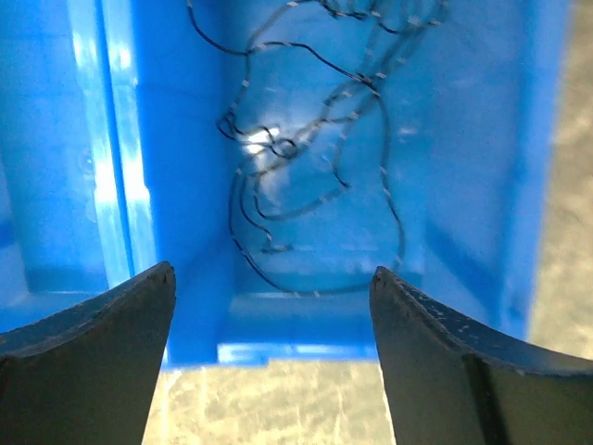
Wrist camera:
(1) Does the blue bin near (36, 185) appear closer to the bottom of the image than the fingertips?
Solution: no
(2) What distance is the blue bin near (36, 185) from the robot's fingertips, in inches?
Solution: 8.1
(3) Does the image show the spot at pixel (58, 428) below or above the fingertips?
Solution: below
